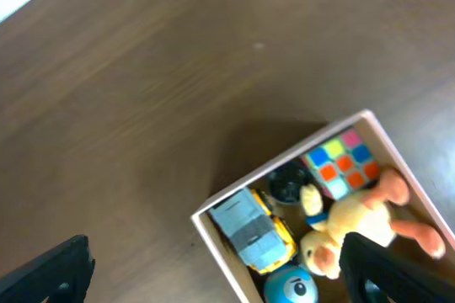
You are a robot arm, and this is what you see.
Prompt: Estimate how much forward motion is left before the fingertips draw even with the multicoloured puzzle cube located at [340, 163].
[1] 14.6 inches
[2] 7.0 inches
[3] 30.5 inches
[4] 63.9 inches
Response: [2] 7.0 inches

Prompt: Estimate how much forward motion is left before the fingertips draw even with the round blue-and-grey toy.
[1] 8.0 inches
[2] 5.3 inches
Response: [2] 5.3 inches

Prompt: Camera view: the round blue-and-grey toy left or right of the gripper?
[1] left
[2] right
Response: [2] right

Prompt: Relative to the hand, does the multicoloured puzzle cube located at [340, 163] fall on the left or right?
[1] left
[2] right
Response: [2] right

Prompt: camera image wise should i go up or down to be aiming at the round blue-and-grey toy
[1] up
[2] down
Response: [2] down

